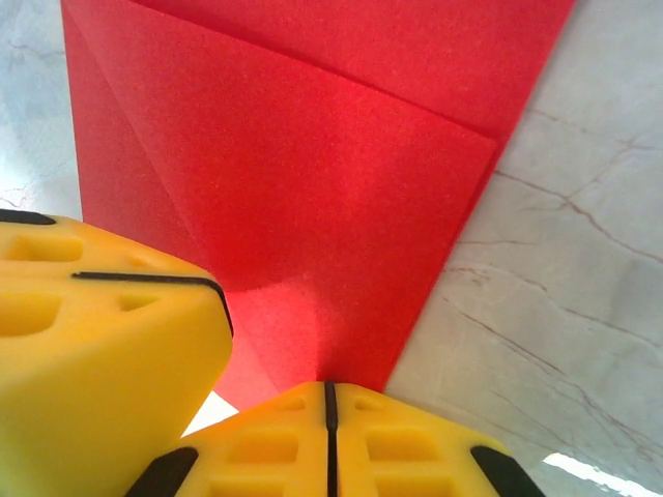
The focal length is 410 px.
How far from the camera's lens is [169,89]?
0.079m

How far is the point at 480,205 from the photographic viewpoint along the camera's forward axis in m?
0.060

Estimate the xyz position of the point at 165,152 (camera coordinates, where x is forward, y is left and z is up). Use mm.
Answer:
(86, 34, 21)

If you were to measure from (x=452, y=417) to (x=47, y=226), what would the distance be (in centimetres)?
8.5

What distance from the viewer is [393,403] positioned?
0.077 meters

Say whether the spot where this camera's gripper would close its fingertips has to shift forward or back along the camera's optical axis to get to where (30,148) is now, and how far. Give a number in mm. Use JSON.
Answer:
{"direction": "forward", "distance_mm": 22}

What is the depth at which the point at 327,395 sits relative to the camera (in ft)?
0.267

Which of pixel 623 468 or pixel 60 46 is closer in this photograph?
pixel 623 468

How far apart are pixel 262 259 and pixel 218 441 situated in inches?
1.36

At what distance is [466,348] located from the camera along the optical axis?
7.1 centimetres

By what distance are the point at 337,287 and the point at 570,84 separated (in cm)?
4.8

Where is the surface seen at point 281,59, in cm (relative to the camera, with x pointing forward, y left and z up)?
(6.5, 0.7, 3.1)

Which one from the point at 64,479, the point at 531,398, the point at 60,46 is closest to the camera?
the point at 64,479

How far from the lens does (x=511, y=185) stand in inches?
2.24

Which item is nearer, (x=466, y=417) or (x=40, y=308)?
(x=40, y=308)

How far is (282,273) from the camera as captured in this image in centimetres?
8.2

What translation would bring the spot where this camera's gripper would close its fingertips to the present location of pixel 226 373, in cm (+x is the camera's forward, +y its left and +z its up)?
(1.6, 2.8, 0.2)

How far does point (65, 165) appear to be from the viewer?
11.0 cm

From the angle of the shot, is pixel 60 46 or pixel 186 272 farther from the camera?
pixel 60 46

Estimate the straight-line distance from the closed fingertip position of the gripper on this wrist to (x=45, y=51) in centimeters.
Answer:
10.6

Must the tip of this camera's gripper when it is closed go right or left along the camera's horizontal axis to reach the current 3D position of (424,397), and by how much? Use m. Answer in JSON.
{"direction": "right", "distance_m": 0.018}

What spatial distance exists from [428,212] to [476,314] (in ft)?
0.063

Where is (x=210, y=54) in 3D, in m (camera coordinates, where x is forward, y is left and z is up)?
(0.071, 0.020, 0.035)

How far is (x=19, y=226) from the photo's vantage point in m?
0.072

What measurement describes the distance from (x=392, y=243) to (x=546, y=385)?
0.034 m

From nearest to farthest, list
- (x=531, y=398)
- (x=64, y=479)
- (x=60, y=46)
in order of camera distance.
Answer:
(x=64, y=479) → (x=531, y=398) → (x=60, y=46)
